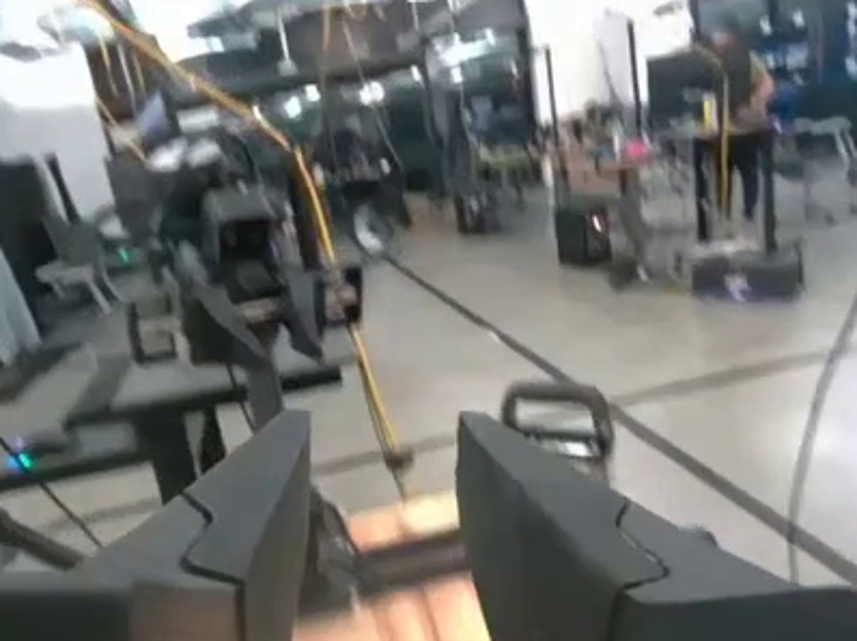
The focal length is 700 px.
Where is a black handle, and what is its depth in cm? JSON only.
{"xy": [556, 392], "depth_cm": 71.7}
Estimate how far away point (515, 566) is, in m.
0.083
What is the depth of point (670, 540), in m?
0.066
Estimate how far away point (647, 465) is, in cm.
264.0
